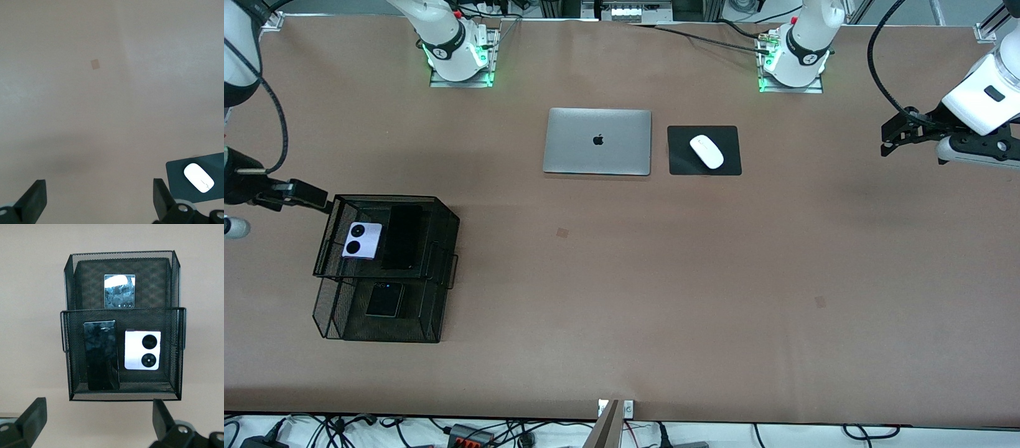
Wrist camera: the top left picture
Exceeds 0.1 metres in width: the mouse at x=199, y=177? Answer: No
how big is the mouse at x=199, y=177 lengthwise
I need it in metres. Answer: About 0.108 metres
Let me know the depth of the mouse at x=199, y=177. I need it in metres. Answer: About 0.589 metres
